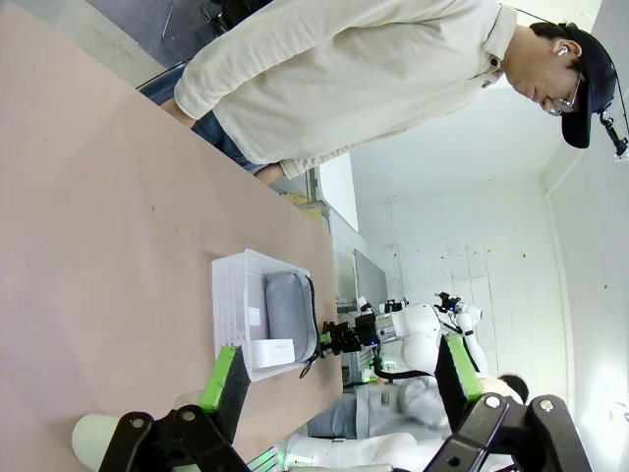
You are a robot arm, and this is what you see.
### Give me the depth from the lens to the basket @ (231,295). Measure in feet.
1.9 ft

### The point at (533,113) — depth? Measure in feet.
7.6 ft

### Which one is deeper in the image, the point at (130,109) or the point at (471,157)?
The point at (471,157)

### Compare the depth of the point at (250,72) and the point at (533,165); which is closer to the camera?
The point at (250,72)

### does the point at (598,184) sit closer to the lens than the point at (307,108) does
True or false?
False

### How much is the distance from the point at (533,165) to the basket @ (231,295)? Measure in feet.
11.2 ft

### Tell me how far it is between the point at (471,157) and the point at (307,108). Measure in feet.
9.1 ft

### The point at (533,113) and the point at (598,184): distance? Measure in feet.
2.6 ft

